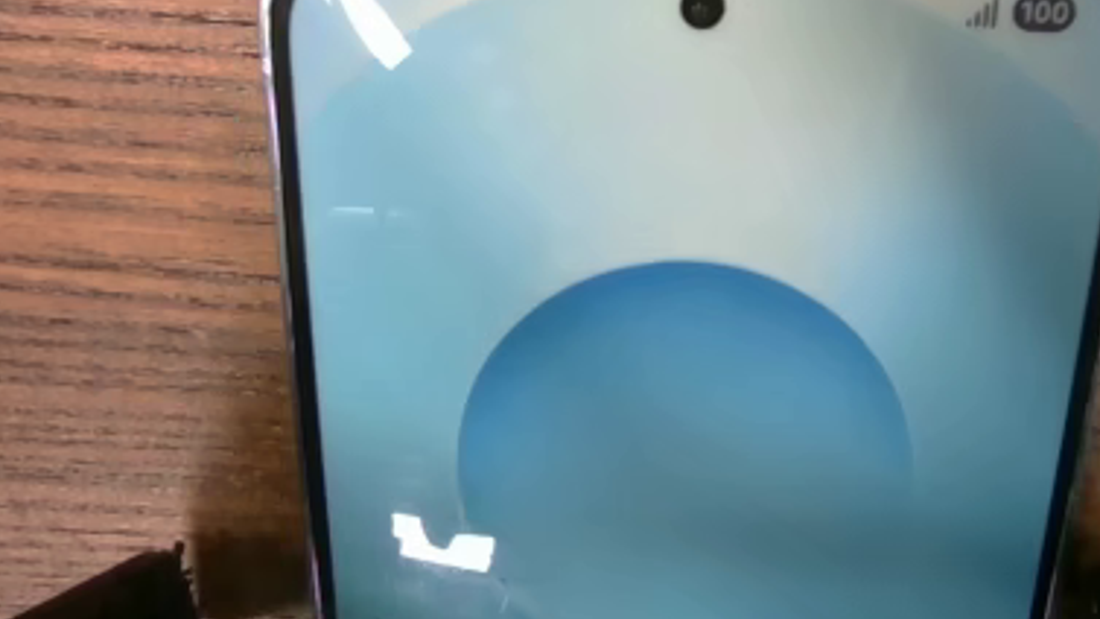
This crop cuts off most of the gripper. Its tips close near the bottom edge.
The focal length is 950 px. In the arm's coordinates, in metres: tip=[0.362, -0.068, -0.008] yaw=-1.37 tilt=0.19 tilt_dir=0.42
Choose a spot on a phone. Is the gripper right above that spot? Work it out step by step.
Phone: pixel (698, 392)
Going straight down, the gripper lands at: (646, 612)
Error right in the image ≈ 0.004 m
Error up in the image ≈ 0.025 m
Image right, in the arm's axes = (cos(yaw), sin(yaw)) = (cos(-1.37), sin(-1.37)) = (0.199, -0.980)
Image up, in the arm's axes = (-sin(yaw), cos(yaw)) = (0.980, 0.199)
Move = error right * image right + error up * image up = 0.004 * (0.199, -0.980) + 0.025 * (0.980, 0.199) = (0.025, 0.001) m
Target = tip + move = (0.362, -0.068) + (0.025, 0.001) = (0.387, -0.067) m
Length of the move = sqrt(0.025^2 + 0.001^2) = 0.025 m
Lined up (within 0.02 m)? 0.025 >= 0.02, so no
